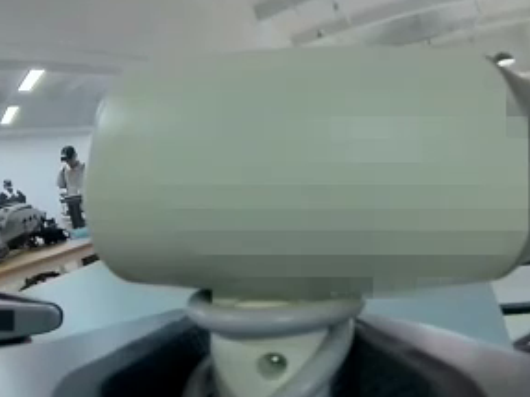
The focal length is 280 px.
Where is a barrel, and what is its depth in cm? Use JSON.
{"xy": [318, 165], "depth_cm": 6.0}
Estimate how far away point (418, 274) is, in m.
0.07
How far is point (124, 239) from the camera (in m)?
0.07
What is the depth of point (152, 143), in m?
0.06
